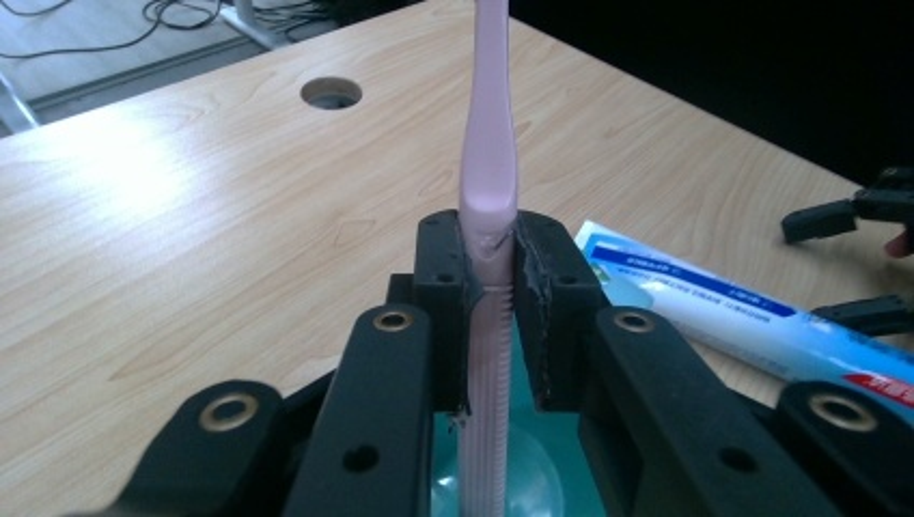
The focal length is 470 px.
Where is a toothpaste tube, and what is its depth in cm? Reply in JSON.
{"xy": [805, 350], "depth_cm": 23.5}
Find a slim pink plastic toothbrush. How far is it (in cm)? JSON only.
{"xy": [490, 154], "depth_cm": 8.9}
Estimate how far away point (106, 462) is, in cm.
19.1
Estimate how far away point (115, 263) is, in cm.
25.1
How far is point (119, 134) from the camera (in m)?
0.318
